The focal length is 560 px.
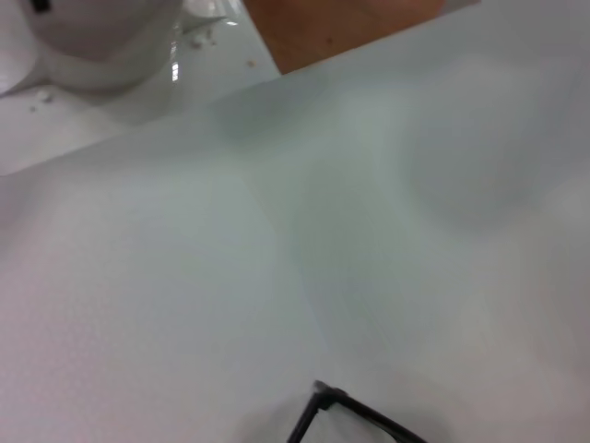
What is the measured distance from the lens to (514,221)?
0.964 ft

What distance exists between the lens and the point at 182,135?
0.258m

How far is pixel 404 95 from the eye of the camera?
0.938ft

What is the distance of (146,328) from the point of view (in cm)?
24.2

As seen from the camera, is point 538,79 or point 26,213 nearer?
point 26,213

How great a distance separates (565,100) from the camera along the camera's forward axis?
0.308 meters

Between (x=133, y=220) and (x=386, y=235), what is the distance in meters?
0.119

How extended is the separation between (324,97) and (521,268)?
5.26 inches

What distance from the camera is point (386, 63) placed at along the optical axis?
11.24 inches

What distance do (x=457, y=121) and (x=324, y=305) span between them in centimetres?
12.0

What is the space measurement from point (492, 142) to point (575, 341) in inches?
4.37

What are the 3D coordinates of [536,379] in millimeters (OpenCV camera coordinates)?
(118, 78, 281)

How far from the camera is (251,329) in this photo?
25.3 centimetres

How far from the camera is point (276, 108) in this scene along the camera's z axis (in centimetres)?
27.0

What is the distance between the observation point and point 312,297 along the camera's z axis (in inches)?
10.26

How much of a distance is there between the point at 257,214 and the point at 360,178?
2.15 inches

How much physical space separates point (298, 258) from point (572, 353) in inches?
5.96

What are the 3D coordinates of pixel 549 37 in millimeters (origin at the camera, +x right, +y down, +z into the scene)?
(136, -102, 309)

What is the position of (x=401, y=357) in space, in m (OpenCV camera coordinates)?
(0.048, 0.064, 0.268)
